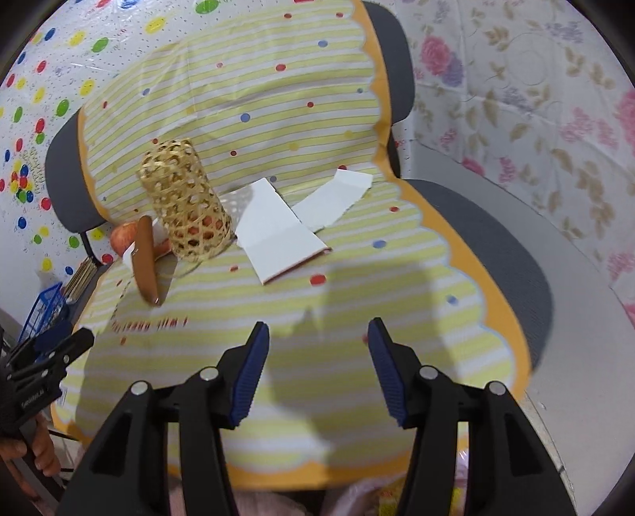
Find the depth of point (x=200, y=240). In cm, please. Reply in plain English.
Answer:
Point (x=200, y=240) lies at roughly 26.0 cm from the camera.
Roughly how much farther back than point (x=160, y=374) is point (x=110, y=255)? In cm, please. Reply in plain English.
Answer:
From the viewpoint, point (x=110, y=255) is farther than point (x=160, y=374) by approximately 37.6 cm.
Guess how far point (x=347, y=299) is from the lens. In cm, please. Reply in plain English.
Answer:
Point (x=347, y=299) has a depth from the camera of 21.0 cm.
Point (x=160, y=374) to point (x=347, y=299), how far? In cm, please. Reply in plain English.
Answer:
Point (x=347, y=299) lies at a distance from point (x=160, y=374) of about 18.7 cm.
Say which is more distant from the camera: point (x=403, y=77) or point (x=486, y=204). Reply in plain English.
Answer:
Of point (x=403, y=77) and point (x=486, y=204), the camera is farther from point (x=486, y=204).
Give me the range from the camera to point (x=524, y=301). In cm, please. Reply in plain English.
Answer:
The depth of point (x=524, y=301) is 15.7 cm.
